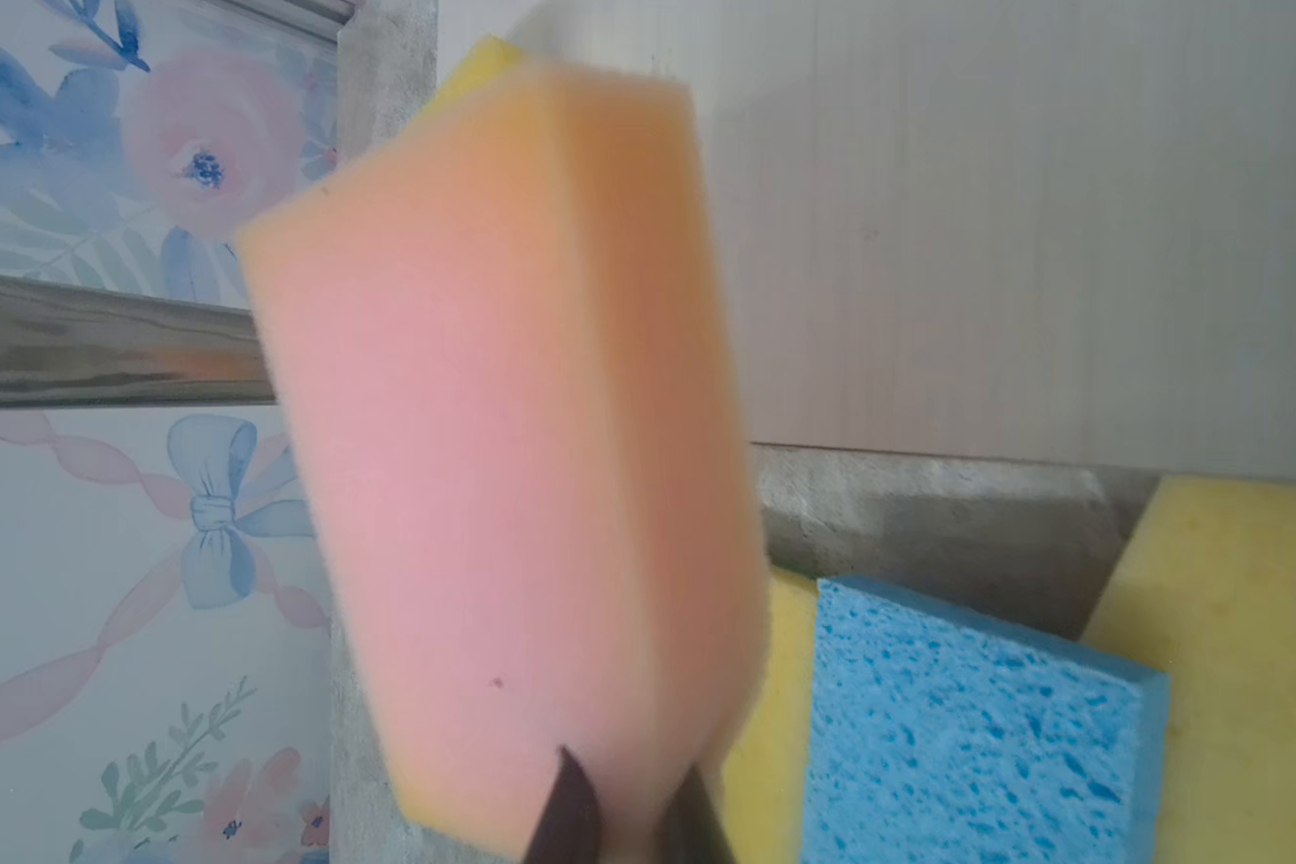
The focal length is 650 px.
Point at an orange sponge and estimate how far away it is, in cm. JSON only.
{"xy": [486, 284], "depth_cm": 7.7}
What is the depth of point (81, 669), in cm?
45.8
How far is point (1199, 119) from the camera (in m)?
0.100
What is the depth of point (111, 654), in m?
0.471
